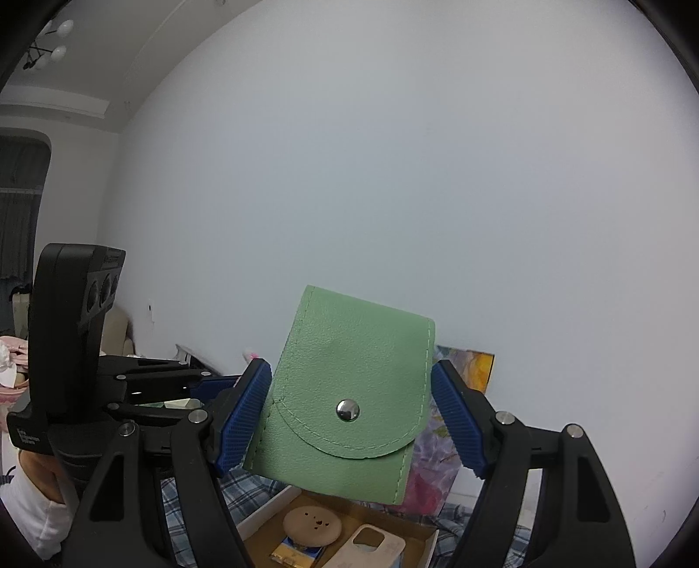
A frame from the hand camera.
- farther item, the surface at (325,337) vs the surface at (277,516): the surface at (277,516)
- farther target (the surface at (330,408), the surface at (519,476)): the surface at (330,408)
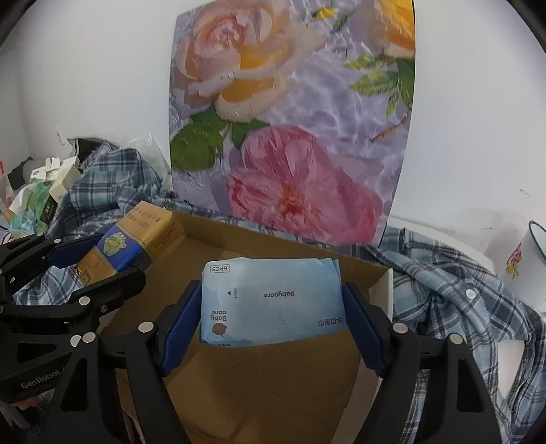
- farther item, the surface at (236,97) vs the surface at (200,315): the surface at (236,97)
- farther target (the surface at (273,188), the surface at (315,335)): the surface at (273,188)
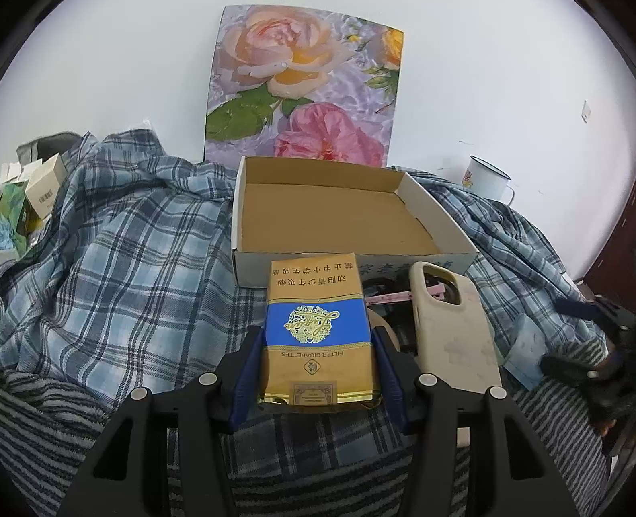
- farther item, the surface at (253,123) vs the surface at (289,417): the surface at (253,123)
- farther target (the surface at (127,286), the surface at (286,281)): the surface at (127,286)
